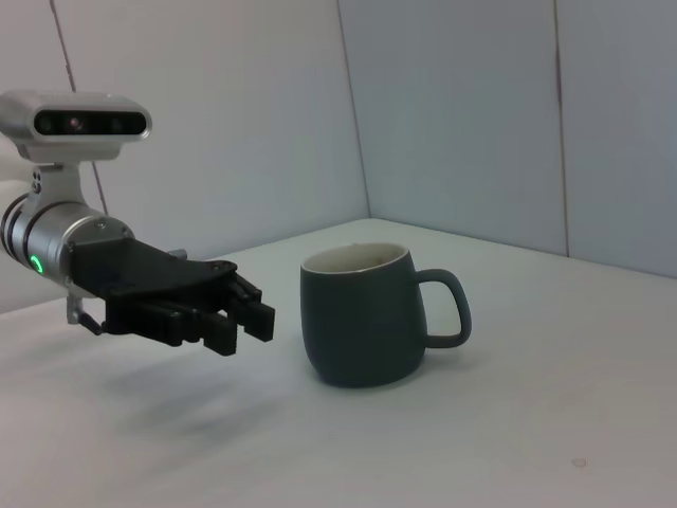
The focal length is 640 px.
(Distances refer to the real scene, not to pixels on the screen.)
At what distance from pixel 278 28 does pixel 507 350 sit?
0.601m

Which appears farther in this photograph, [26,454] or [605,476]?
[26,454]

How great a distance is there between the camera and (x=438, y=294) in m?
0.624

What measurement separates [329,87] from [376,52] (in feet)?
0.316

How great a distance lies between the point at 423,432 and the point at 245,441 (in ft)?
0.374

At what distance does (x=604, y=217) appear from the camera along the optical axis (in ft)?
2.057

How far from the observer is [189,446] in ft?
1.374

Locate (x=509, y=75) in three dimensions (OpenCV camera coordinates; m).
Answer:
(0.173, -0.191, 0.683)

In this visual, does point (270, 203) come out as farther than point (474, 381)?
Yes

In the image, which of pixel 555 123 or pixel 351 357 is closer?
pixel 351 357

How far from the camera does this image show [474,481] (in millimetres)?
345

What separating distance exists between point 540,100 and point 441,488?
0.446m

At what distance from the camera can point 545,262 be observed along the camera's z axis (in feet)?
2.209

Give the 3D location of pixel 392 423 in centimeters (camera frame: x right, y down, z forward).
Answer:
(3.0, 10.8, 41.1)

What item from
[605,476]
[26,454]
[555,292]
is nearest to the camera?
[605,476]

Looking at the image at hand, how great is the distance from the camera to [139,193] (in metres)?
0.840

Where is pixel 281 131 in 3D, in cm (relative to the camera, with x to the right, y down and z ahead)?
(-9.1, -17.8, 92.0)

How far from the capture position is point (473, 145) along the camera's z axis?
76.0cm

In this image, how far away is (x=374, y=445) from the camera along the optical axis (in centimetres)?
39.1

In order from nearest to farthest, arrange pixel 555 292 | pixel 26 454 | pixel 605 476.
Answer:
pixel 605 476, pixel 26 454, pixel 555 292

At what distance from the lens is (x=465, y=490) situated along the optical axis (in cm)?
33.8

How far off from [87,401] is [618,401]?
386 millimetres

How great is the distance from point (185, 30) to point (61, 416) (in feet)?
1.773
